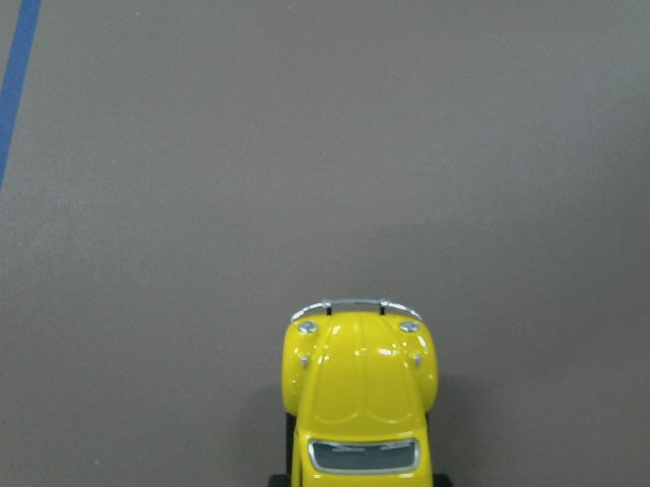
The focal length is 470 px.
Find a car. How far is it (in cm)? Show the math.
Pixel: (360, 364)
Edge pixels: (282, 393), (436, 393)
Apparent span = 436 - 282 = 154 px
Physical span ~ 4.6 cm
Distance = focal length * physical span / apparent span = 470 * 4.6 / 154 = 14.0 cm
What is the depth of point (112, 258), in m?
0.205
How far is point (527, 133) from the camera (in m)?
0.238
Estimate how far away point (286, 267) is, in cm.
20.8
